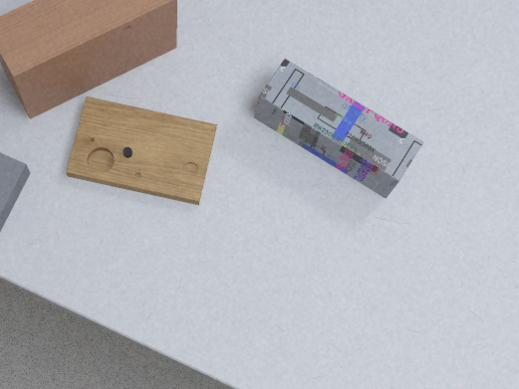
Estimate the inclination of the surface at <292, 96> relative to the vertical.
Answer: 90 deg
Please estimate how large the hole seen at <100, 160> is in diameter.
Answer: 3.1 cm
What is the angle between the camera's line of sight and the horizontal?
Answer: 72 deg
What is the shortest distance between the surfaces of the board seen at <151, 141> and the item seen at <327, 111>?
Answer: 4.6 cm
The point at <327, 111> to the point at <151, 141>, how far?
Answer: 20.0 cm
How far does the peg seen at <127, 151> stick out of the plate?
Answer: 0.7 cm
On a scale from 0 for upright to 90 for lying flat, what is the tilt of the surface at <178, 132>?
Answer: 90 deg
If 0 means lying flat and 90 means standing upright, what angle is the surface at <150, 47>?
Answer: 90 deg
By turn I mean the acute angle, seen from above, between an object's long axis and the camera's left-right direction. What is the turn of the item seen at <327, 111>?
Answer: 32 deg
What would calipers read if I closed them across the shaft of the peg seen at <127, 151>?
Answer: 1.1 cm
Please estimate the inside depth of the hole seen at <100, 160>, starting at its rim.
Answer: 1.0 cm
